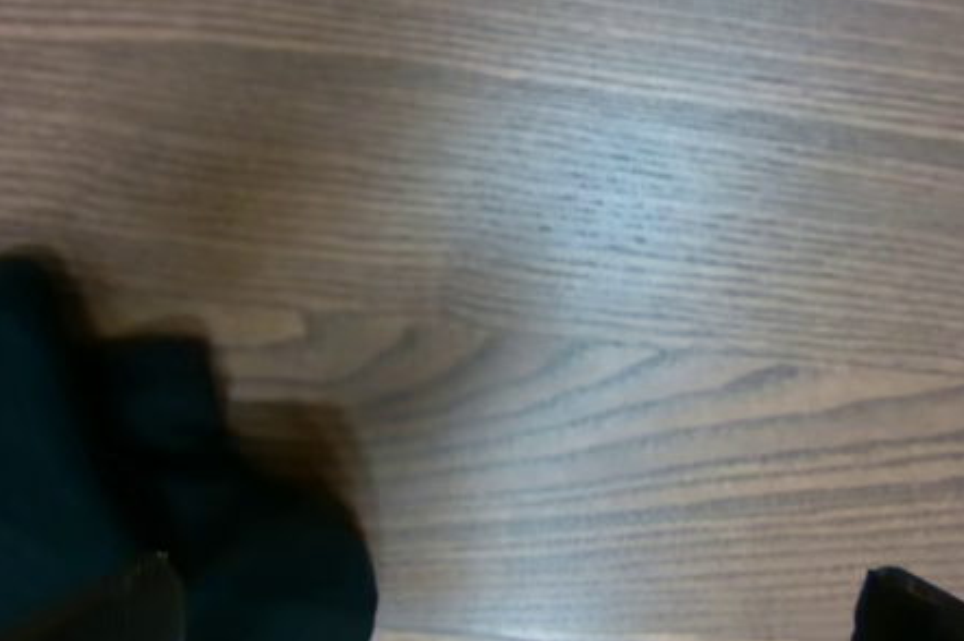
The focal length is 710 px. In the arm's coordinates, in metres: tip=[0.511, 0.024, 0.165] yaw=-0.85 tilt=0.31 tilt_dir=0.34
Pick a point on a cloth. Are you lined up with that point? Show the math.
Cloth: pixel (31, 458)
Going straight down, the gripper lands at: (465, 353)
Gap right in the image ~ -0.139 m
Gap up in the image ~ -0.027 m
Image right, in the arm's axes = (cos(yaw), sin(yaw)) = (cos(-0.85), sin(-0.85)) = (0.660, -0.751)
Image up, in the arm's axes = (-sin(yaw), cos(yaw)) = (0.751, 0.660)
Move = gap right * image right + gap up * image up = -0.139 * (0.660, -0.751) + (-0.027) * (0.751, 0.660) = (-0.112, 0.087) m
Goal = tip + move = (0.511, 0.024) + (-0.112, 0.087) = (0.399, 0.111) m
Distance to move = sqrt((-0.112)**2 + 0.087**2) = 0.142 m
Lined up (within 0.02 m)? 0.142 >= 0.02, so no
